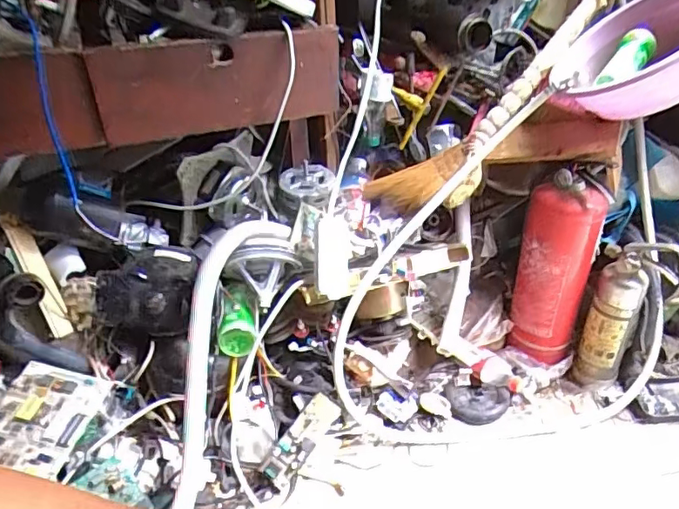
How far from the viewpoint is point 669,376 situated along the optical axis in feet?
3.982

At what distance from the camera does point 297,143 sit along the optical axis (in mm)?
1163

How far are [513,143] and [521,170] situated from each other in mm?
70

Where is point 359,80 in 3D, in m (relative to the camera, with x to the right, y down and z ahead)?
(0.043, -0.371, 1.201)

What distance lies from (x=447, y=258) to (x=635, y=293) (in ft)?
1.236

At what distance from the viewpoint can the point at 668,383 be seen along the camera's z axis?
118.3 cm

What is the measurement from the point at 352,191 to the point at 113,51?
1.766 ft

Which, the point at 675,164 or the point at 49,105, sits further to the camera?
the point at 675,164

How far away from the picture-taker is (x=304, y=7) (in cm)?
89.6

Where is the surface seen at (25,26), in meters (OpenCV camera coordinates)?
(-0.418, -0.304, 0.777)

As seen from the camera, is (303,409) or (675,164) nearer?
(303,409)

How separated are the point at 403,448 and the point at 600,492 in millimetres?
378

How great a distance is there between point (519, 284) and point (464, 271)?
127 millimetres

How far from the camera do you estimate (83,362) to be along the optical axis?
107.6 centimetres

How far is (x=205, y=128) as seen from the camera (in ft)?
3.297

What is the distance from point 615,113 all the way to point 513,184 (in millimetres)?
255

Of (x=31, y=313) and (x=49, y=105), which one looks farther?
(x=31, y=313)

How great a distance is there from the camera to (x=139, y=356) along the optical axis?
1.097m

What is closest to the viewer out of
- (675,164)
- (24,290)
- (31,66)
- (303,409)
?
(31,66)

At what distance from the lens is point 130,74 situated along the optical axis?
2.824ft

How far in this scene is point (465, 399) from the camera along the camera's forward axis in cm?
115.5

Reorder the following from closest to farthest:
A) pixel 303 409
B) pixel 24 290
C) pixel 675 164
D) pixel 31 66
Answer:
1. pixel 31 66
2. pixel 24 290
3. pixel 303 409
4. pixel 675 164

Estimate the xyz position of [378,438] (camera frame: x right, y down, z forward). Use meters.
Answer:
(0.076, 0.362, 1.094)
